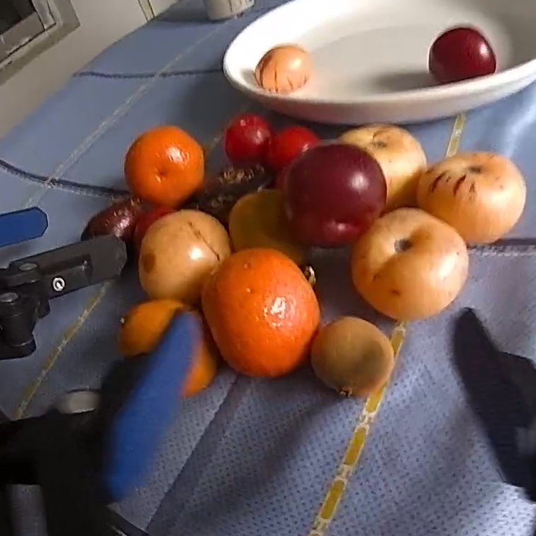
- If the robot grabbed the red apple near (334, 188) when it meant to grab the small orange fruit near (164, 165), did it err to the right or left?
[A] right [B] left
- A
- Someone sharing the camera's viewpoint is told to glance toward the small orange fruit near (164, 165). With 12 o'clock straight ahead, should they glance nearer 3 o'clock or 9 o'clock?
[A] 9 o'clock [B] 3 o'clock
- A
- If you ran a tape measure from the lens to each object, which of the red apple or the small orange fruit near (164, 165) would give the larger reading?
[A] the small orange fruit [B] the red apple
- A
